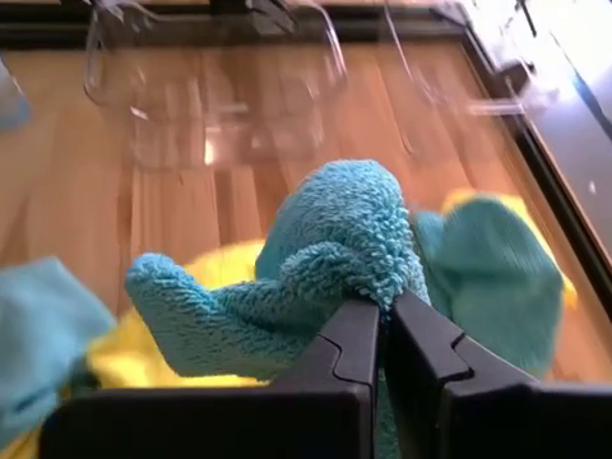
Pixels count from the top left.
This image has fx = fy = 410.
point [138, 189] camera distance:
0.474 m
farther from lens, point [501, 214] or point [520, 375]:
point [501, 214]
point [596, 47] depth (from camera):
2.166 m
